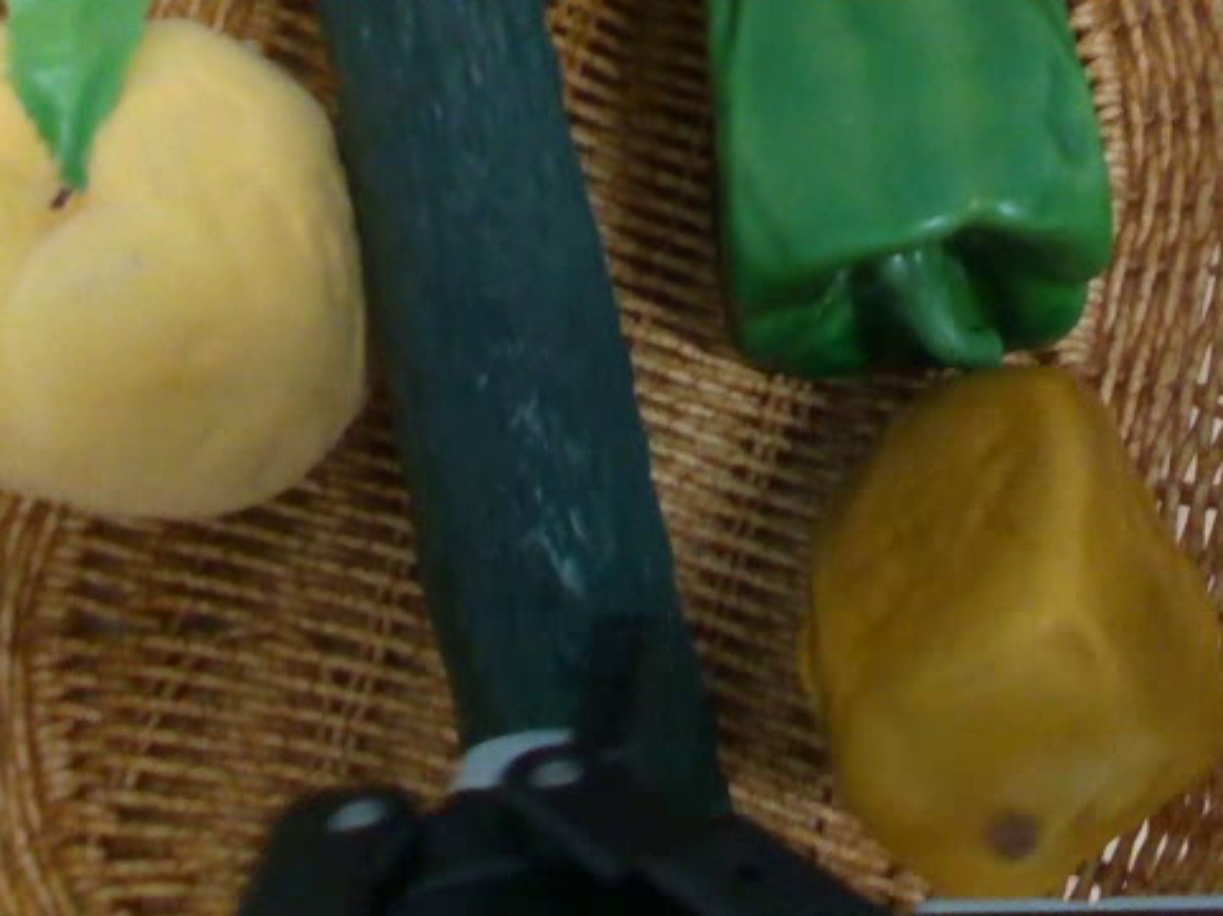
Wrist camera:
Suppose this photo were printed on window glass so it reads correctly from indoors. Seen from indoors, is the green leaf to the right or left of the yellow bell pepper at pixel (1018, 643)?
Left

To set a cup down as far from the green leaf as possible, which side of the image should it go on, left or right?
Right

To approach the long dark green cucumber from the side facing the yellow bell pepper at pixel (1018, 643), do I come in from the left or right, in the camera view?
Right

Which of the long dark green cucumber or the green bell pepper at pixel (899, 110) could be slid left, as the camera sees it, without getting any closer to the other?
The long dark green cucumber

